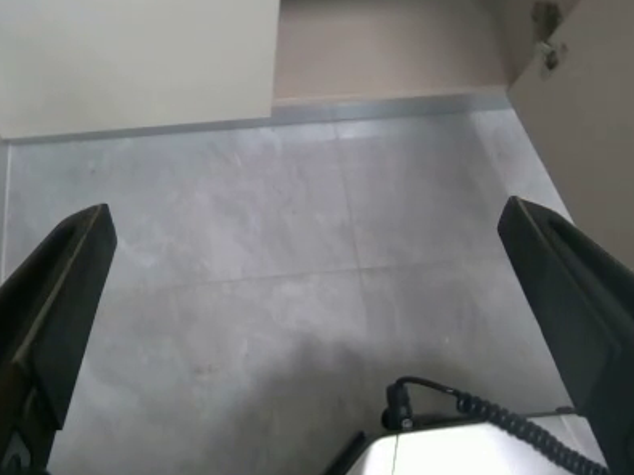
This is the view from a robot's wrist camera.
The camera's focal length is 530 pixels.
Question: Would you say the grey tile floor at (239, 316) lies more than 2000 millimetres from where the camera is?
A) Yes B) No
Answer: B

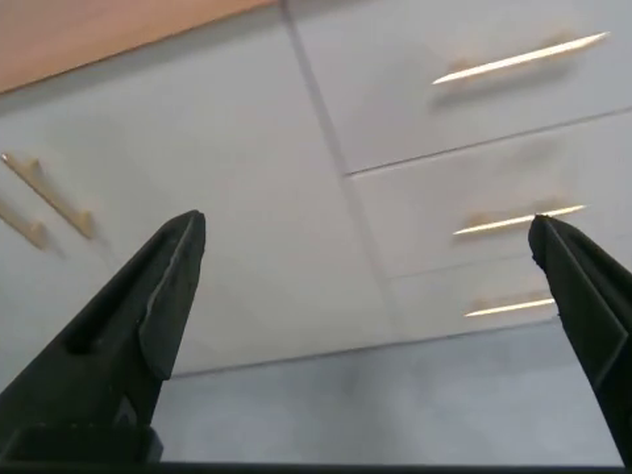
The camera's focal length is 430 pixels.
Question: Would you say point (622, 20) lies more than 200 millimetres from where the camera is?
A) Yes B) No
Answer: A

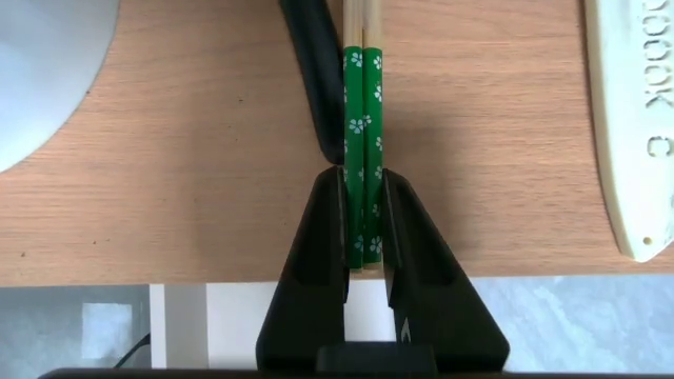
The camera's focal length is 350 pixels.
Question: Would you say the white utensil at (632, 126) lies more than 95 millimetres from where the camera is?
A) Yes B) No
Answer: A

